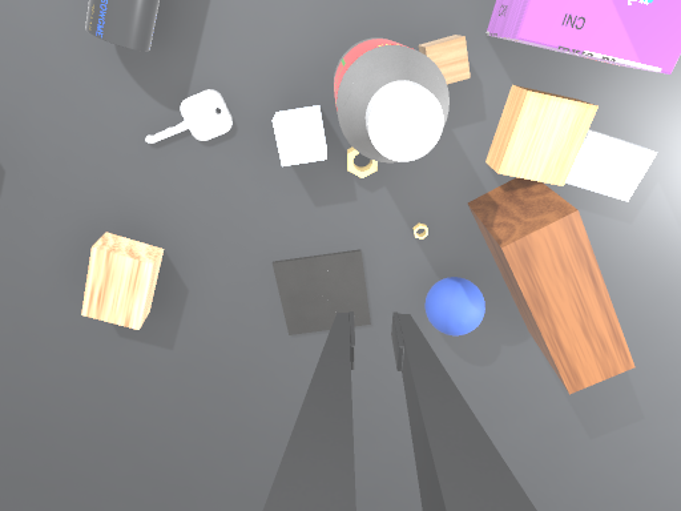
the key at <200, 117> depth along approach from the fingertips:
7.8 inches.
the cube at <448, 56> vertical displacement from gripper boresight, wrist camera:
Up by 2.3 inches.
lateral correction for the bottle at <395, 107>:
Right.
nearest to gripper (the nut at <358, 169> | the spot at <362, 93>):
The spot at <362, 93>.
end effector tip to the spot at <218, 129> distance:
8.5 inches.
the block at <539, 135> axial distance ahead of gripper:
7.2 inches.
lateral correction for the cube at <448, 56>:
Right by 2.1 inches.
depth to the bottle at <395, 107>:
7.2 inches.
